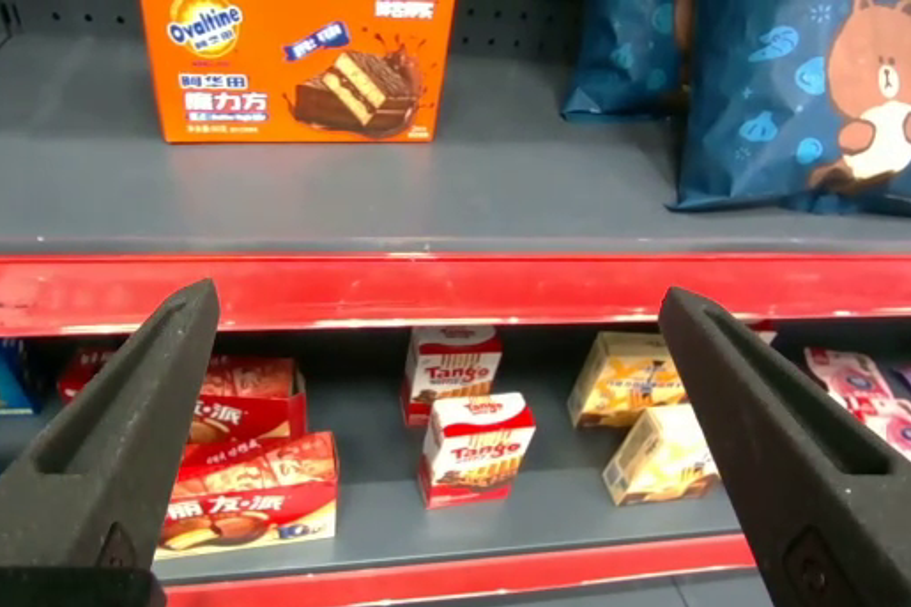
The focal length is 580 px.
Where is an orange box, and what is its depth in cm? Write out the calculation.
Pixel: (276, 71)
Endpoints: (153, 71), (443, 71)
Size in the image = 443 - 153 = 290 px
Actual size: about 16.1 cm
Distance from the camera = focal length * actual size / size in the image = 580 * 16.1 / 290 = 32.2 cm
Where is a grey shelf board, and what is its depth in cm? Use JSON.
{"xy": [41, 170], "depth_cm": 30.7}
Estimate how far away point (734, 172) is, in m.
0.327
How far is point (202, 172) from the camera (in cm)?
31.9
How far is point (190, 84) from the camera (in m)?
0.318
